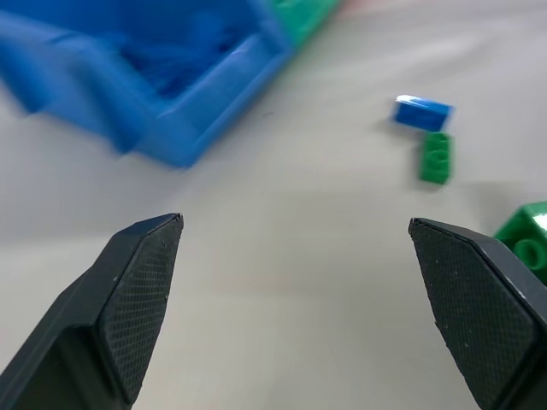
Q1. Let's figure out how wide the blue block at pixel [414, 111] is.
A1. 0.019 m

